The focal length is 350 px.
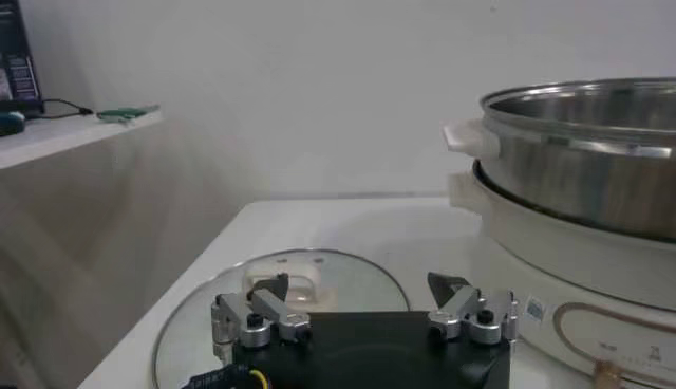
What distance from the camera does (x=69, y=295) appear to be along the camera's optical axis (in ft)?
3.033

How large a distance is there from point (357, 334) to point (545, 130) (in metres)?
0.202

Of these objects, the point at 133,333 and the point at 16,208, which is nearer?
the point at 133,333

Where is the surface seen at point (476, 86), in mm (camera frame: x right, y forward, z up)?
(236, 602, 194)

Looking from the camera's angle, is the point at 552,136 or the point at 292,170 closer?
the point at 552,136

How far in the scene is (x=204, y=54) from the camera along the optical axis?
644 mm

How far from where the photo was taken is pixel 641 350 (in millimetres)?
254

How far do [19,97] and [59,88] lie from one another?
0.104 m

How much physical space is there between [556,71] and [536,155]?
0.417 meters

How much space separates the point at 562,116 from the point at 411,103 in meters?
0.266

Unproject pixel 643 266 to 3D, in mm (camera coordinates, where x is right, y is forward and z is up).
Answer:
(207, 234, -47)

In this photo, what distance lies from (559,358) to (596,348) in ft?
0.121

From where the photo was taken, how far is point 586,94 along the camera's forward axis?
16.01 inches

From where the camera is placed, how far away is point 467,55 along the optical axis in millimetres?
585

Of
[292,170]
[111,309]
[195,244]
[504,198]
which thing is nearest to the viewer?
[504,198]

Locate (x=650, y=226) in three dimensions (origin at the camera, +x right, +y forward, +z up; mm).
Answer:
(200, 223, -19)

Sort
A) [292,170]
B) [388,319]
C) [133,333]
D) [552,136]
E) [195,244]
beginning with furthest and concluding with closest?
[195,244], [292,170], [133,333], [552,136], [388,319]

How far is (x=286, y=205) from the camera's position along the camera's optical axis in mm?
694

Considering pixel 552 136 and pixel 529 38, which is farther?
pixel 529 38

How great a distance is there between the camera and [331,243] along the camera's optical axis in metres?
0.545

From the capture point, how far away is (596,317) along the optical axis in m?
0.265

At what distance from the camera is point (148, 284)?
87.5cm

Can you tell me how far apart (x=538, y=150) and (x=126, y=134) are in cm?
76.7
